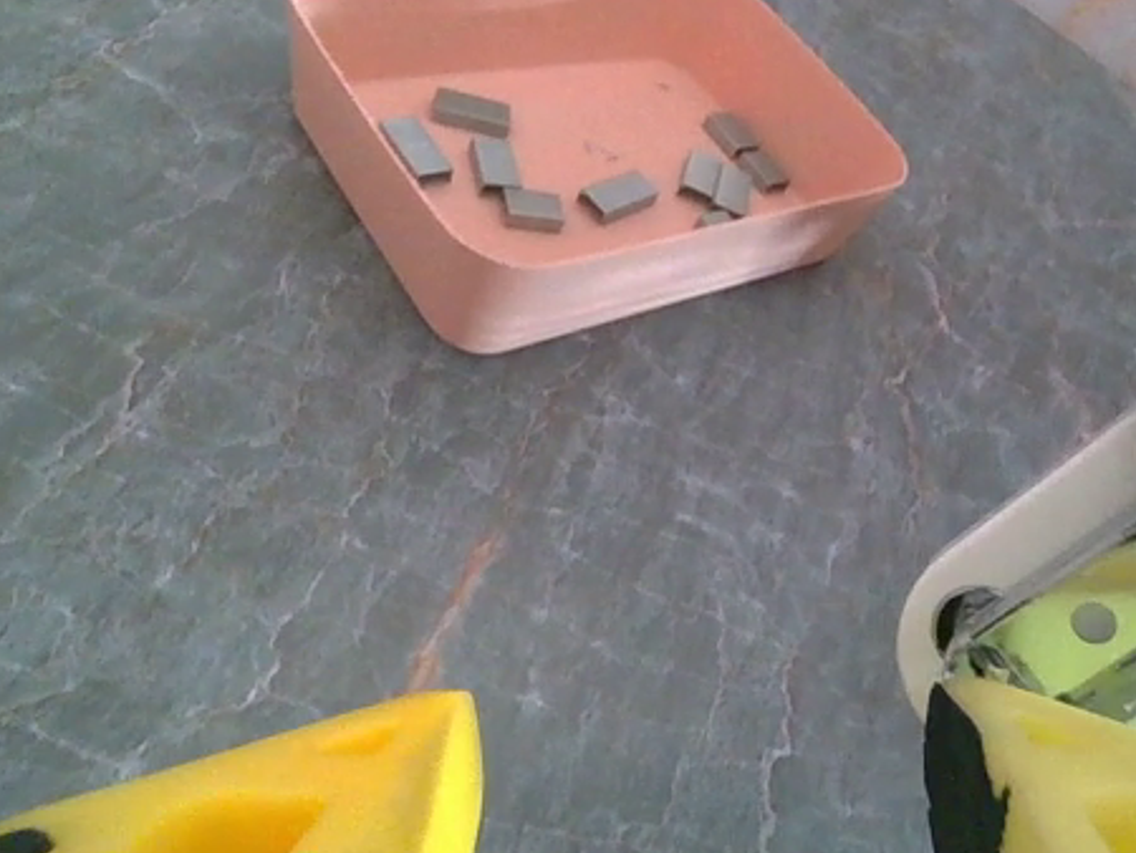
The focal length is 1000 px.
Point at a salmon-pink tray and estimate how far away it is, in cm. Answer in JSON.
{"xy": [551, 291], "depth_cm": 25.9}
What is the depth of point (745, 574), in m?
0.265
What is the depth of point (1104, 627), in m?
0.108
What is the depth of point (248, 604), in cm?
21.0
